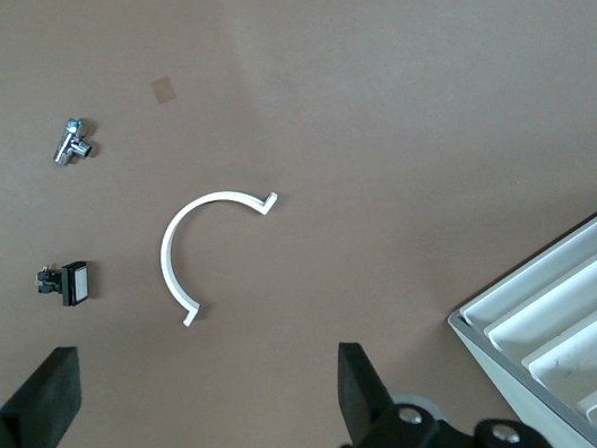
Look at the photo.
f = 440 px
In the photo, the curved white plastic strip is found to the right of the gripper.
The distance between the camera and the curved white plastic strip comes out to 53.6 cm.
